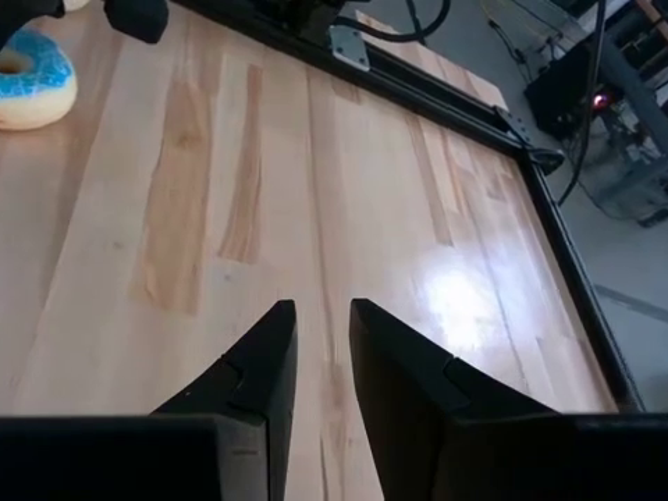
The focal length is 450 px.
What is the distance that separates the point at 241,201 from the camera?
35.4 cm

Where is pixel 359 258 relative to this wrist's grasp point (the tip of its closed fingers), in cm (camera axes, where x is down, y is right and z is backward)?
(-1.1, 2.2, -28.7)

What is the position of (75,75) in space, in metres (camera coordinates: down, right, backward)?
(-0.133, -0.197, -0.325)

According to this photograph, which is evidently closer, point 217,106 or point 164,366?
point 164,366

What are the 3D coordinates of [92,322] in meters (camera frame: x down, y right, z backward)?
(0.041, -0.139, -0.247)

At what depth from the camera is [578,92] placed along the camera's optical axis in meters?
3.203

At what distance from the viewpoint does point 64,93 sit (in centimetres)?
28.1

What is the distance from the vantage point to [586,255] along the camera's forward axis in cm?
268.8

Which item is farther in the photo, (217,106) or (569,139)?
(569,139)

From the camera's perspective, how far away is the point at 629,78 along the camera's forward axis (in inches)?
124.58

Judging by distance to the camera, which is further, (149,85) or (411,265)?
(411,265)

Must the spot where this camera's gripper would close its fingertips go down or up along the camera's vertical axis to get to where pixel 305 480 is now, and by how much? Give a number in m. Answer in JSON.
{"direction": "down", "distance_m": 0.121}

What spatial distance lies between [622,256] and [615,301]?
0.509m

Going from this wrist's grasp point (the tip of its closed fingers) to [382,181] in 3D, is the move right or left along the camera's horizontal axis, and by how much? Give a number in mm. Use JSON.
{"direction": "right", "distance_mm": 48}

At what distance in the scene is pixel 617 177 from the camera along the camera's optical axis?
3239mm

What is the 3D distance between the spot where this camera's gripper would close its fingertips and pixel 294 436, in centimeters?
20.0

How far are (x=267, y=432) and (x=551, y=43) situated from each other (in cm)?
513.3

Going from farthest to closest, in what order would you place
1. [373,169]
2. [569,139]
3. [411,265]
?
[569,139]
[373,169]
[411,265]

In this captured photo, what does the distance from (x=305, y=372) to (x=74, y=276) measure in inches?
6.29

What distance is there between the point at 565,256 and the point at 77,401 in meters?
0.560

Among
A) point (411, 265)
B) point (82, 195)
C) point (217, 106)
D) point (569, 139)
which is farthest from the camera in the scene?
point (569, 139)

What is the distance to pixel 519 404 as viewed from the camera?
0.205 ft

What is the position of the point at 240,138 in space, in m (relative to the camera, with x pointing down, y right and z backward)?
(-0.098, -0.083, -0.389)

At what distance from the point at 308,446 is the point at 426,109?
45.1 centimetres

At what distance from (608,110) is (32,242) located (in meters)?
3.870

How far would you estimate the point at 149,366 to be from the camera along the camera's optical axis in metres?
0.253

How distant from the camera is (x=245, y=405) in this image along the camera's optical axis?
0.060 meters
